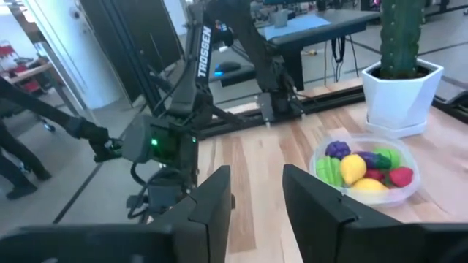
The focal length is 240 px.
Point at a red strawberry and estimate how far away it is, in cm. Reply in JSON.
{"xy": [402, 174], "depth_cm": 37.9}
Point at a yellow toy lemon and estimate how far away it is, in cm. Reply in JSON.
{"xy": [353, 164], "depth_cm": 41.0}
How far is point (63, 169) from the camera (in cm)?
268.4
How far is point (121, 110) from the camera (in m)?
3.76
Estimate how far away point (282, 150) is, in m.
0.60
